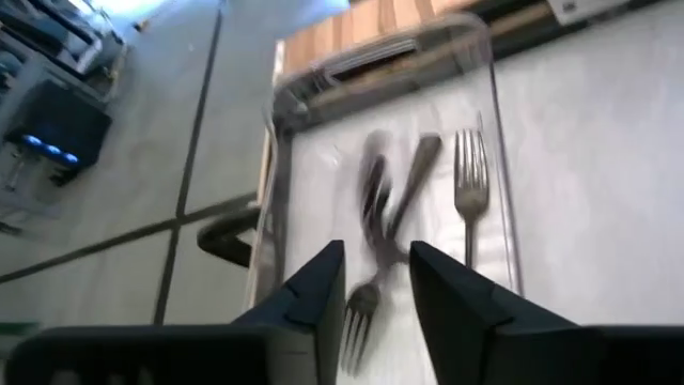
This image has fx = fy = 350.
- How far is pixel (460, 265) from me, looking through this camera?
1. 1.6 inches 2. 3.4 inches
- 2.
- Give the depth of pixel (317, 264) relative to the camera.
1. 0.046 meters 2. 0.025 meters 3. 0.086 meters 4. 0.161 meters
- 3.
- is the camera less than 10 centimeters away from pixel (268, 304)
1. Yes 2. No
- 1.
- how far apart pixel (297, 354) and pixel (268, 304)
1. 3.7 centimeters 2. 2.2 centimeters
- 2.
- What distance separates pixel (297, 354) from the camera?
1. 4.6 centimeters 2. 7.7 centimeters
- 1.
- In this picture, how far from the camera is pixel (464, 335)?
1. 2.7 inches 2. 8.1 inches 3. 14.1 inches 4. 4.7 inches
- 1.
